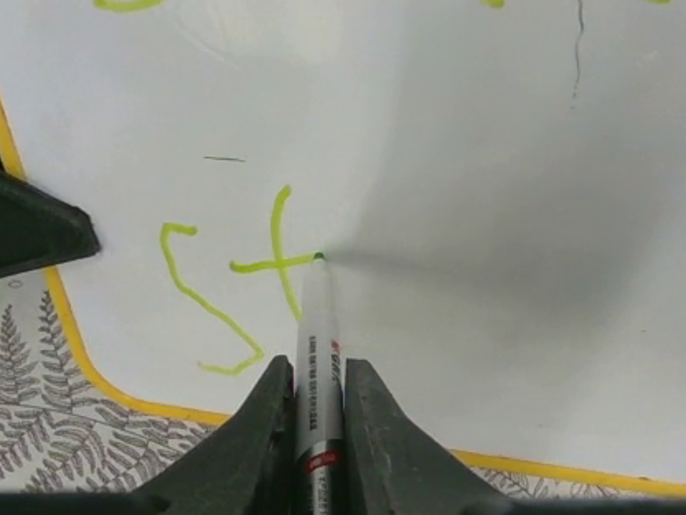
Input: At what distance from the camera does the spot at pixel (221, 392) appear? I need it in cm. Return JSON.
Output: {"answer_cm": 25}
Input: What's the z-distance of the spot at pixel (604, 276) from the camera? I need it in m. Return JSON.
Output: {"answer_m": 0.18}
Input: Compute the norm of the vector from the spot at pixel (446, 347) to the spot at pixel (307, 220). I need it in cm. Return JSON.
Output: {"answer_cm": 6}
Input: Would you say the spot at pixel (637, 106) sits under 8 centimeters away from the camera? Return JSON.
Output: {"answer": false}
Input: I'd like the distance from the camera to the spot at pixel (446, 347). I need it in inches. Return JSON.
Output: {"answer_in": 8}
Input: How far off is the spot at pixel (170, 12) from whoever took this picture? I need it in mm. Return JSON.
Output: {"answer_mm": 171}
